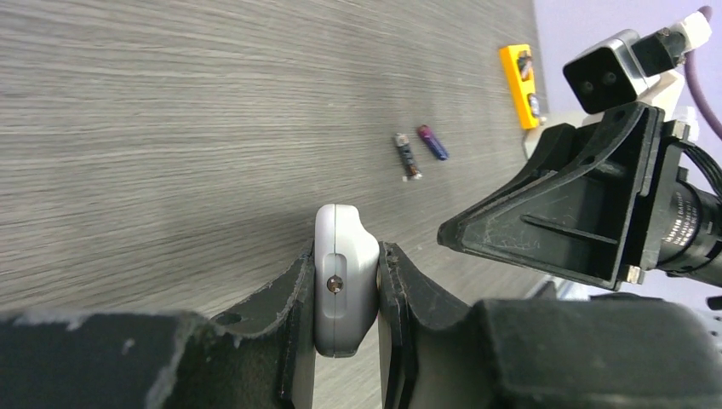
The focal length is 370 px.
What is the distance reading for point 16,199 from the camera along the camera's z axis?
0.438 ft

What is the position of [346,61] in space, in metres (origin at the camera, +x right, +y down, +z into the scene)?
(-0.011, -0.109, 0.278)

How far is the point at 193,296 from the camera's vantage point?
0.177m

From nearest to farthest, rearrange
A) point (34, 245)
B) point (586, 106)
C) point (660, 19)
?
point (34, 245) → point (586, 106) → point (660, 19)

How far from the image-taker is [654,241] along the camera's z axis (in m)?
0.191

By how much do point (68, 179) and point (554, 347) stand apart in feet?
0.580

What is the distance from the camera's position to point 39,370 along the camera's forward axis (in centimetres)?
3.1

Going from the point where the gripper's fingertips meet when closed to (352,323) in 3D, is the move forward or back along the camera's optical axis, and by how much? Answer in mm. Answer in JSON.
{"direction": "back", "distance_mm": 39}

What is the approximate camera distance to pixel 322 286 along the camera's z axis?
0.111 meters

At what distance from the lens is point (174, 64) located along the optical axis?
18.1 cm

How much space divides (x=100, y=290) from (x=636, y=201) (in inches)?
10.33

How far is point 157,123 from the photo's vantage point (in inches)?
6.79

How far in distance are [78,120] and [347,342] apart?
0.463 ft

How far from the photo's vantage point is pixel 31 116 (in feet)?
0.455

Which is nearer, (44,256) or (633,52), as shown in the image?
(44,256)

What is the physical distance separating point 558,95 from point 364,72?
0.586m

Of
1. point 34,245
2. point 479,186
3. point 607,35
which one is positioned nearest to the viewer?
point 34,245

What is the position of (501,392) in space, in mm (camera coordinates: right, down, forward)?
(14, 18, 36)

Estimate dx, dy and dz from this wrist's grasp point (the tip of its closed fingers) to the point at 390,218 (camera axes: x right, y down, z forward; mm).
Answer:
(27, -8, 149)

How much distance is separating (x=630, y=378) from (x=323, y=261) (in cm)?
8.9

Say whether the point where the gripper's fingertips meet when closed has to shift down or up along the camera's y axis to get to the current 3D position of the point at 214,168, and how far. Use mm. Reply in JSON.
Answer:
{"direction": "up", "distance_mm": 38}

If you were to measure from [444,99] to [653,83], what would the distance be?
0.192 m

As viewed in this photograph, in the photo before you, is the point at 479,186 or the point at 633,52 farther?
the point at 479,186

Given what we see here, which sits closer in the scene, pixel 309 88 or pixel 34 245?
pixel 34 245

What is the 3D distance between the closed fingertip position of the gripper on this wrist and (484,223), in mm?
78

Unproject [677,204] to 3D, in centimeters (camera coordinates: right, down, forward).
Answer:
(17.8, -0.1, 20.5)

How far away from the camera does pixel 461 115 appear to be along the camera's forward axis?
41.2 cm
